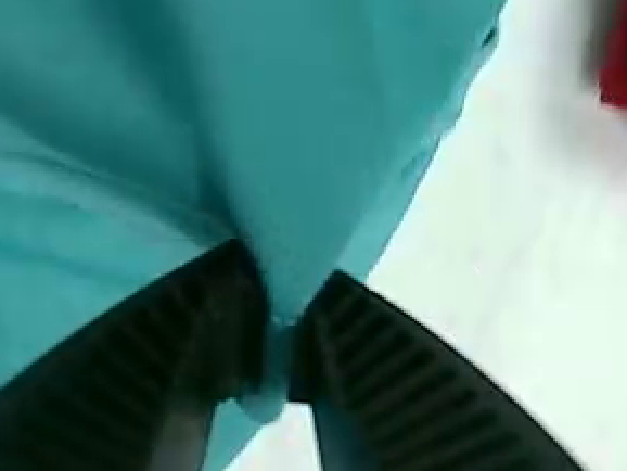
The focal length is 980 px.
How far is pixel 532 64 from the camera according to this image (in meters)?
0.246

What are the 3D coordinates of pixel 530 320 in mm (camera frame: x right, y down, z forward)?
(58, 22, 264)

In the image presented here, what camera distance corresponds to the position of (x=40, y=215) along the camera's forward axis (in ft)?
0.765

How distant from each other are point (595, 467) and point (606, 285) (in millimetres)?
52

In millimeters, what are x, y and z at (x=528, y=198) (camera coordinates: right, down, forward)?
(56, -10, 255)

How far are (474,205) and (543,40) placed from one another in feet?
0.151

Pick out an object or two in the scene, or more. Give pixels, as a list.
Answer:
- teal shirt (150, 29)

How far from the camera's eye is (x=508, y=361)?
26.7cm

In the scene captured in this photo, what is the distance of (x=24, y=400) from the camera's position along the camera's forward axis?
10.3cm

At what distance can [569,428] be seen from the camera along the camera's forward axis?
0.273m

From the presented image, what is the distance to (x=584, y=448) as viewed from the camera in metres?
0.274

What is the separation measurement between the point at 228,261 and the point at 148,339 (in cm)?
2.1

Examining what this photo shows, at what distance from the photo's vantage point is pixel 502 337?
10.42 inches

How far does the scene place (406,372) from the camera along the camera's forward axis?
110 millimetres
